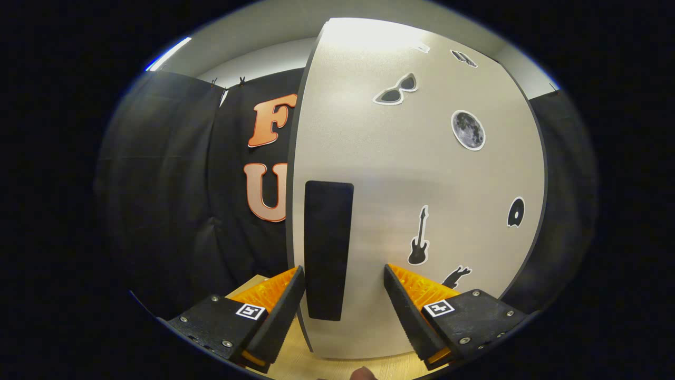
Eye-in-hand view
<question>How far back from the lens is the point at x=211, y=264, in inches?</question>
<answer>It's roughly 25.2 inches from the lens.</answer>
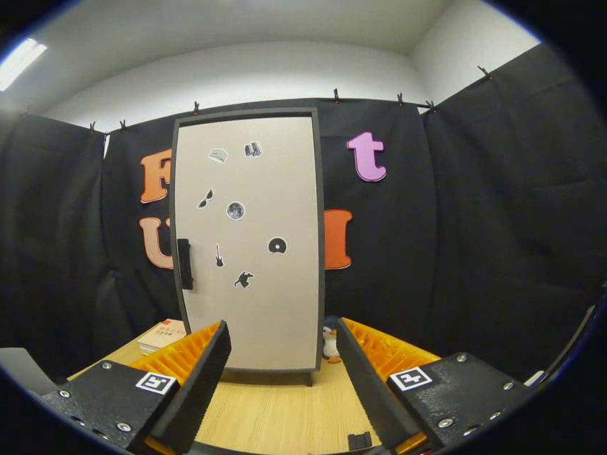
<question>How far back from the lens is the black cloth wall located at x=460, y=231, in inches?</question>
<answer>It's roughly 38.6 inches from the lens.</answer>
